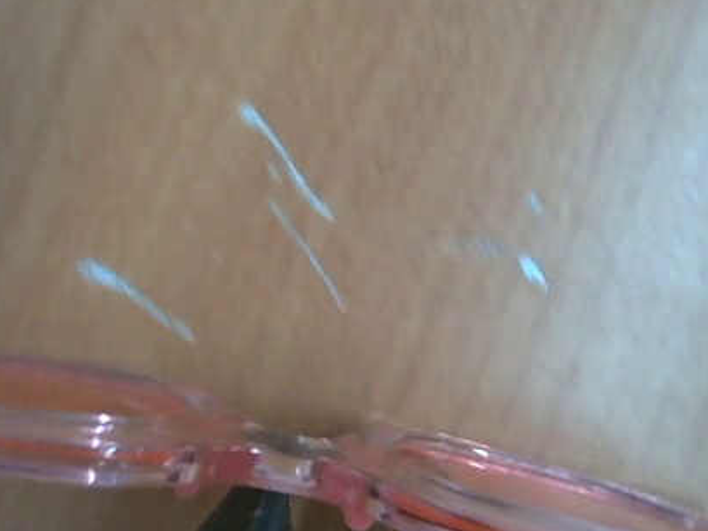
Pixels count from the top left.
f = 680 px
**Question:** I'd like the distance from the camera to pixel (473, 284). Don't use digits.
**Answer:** ten centimetres

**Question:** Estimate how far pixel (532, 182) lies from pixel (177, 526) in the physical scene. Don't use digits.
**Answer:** seven centimetres

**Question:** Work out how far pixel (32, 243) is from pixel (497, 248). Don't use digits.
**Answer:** seven centimetres

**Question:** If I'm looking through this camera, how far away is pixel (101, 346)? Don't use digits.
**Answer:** ten centimetres

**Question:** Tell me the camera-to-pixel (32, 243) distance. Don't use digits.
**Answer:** ten centimetres

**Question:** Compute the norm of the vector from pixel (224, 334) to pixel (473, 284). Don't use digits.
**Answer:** four centimetres

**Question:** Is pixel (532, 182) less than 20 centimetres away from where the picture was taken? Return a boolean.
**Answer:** true

